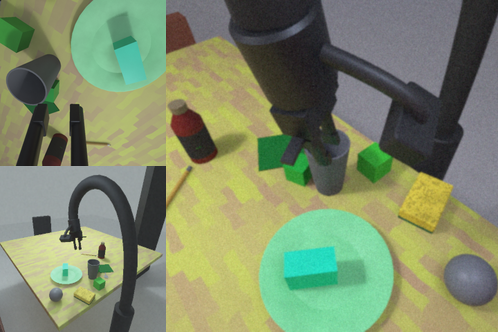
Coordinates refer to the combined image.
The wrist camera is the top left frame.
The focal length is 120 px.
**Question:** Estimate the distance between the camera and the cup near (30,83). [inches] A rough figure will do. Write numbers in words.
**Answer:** ten inches

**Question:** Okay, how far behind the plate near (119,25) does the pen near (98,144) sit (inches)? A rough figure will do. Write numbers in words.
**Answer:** seven inches

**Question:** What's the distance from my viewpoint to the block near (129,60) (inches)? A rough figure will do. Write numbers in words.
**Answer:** eight inches

